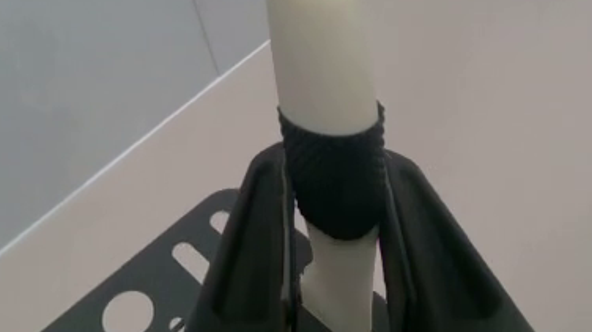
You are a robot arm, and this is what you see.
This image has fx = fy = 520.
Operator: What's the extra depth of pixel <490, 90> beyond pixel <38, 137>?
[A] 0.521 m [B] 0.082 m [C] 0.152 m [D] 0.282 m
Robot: B
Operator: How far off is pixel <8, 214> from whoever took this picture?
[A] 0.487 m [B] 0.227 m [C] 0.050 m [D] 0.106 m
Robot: A
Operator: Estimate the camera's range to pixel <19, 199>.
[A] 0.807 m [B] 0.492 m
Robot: B
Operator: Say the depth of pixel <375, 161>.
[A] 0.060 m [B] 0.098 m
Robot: B
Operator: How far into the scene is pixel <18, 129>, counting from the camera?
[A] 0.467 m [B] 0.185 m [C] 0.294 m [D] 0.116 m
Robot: A
